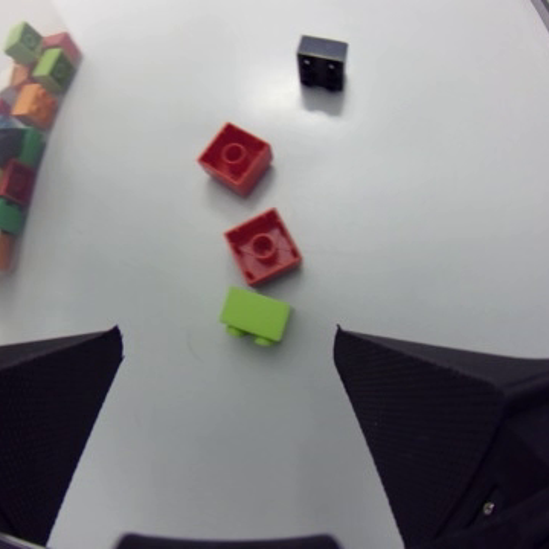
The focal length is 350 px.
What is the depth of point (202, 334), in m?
0.201
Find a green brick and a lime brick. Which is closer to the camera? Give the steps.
Green brick: pixel (256, 313), depth ≈ 16.4 cm
Lime brick: pixel (52, 73), depth ≈ 24.6 cm
Comparison: 16.4 < 24.6
Answer: green brick
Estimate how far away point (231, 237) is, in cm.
19.0
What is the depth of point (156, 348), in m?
0.205
